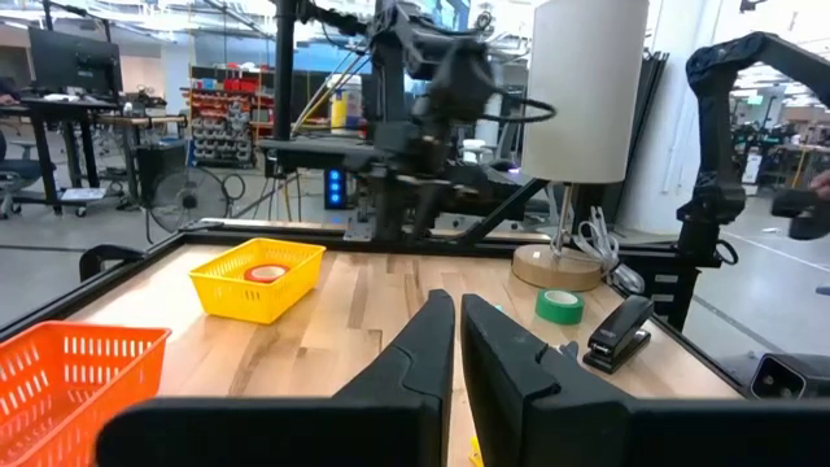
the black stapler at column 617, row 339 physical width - 4.7 centimetres.
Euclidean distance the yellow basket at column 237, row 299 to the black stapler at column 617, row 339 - 41.0 centimetres.
